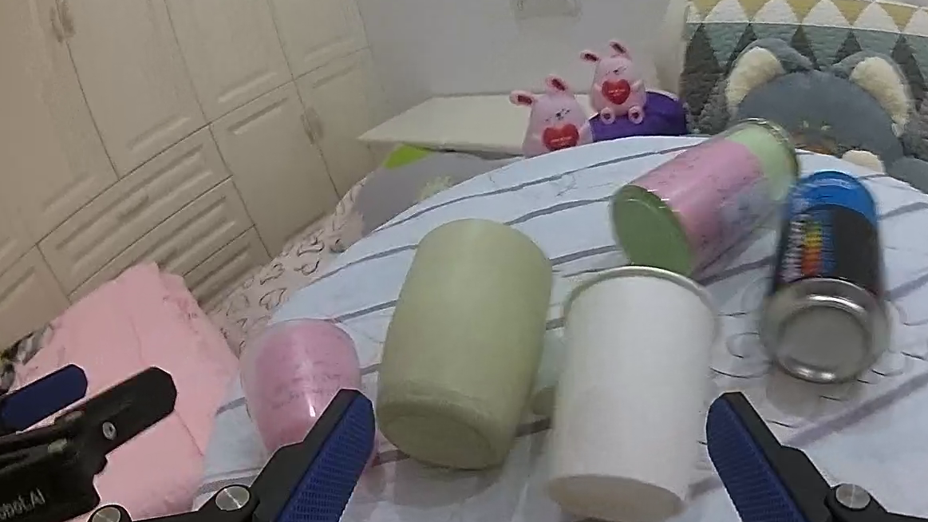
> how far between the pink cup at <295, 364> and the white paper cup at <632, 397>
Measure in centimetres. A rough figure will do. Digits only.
15
